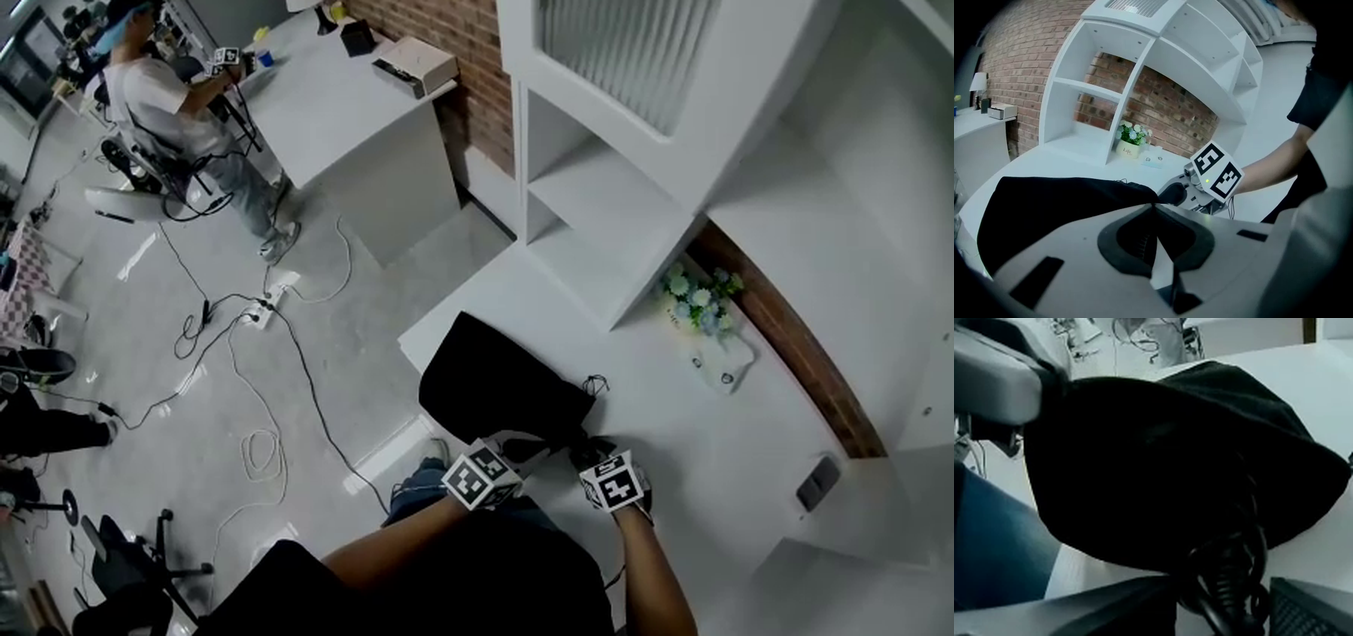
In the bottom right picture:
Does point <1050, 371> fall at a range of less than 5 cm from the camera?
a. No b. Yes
a.
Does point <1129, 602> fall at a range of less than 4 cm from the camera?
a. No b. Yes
a.
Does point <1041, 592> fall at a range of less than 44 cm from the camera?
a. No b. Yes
b.
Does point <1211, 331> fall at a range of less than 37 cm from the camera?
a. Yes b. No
b.
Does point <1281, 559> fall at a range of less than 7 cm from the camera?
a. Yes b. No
b.
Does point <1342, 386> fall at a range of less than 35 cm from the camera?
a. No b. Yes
b.
